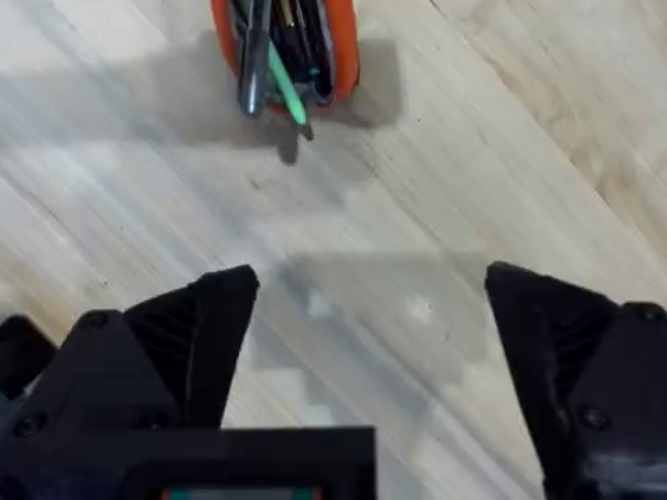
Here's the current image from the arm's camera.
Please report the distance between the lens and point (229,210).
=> around 41.2 centimetres
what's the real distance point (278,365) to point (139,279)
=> around 12.9 centimetres
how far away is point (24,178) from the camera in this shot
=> around 40.4 centimetres
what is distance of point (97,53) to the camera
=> around 40.2 centimetres
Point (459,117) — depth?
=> around 41.7 centimetres
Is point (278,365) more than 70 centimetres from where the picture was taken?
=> no
